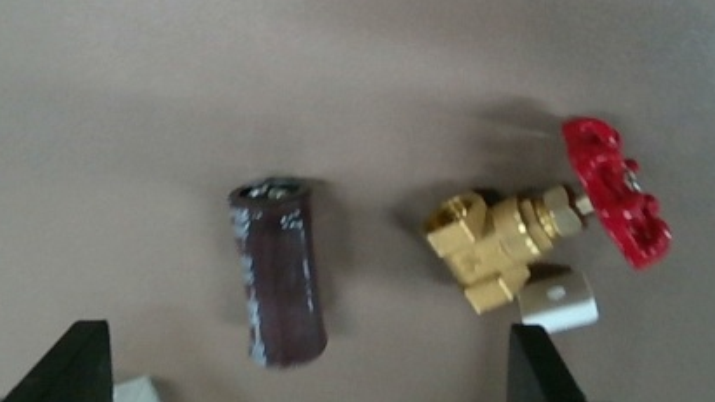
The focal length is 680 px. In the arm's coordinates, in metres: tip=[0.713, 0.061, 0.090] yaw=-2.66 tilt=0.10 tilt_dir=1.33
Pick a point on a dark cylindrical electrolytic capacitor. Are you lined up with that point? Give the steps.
Dark cylindrical electrolytic capacitor: at (280, 272)
Where the gripper would land: (340, 231)
Gap right in the image ≈ -0.018 m
Gap up in the image ≈ -0.004 m
Image right, in the arm's axes = (cos(yaw), sin(yaw)) = (cos(-2.66), sin(-2.66)) = (-0.886, -0.463)
Image up, in the arm's axes = (-sin(yaw), cos(yaw)) = (0.463, -0.886)
Move = gap right × image right + gap up × image up = -0.018 × (-0.886, -0.463) + (-0.004) × (0.463, -0.886) = (0.014, 0.012) m
Target = tip + move = (0.713, 0.061) + (0.014, 0.012) = (0.727, 0.073) m
Length of the move = √(0.014² + 0.012²) = 0.018 m
Lined up (within 0.02 m)? 0.018 < 0.02, so yes
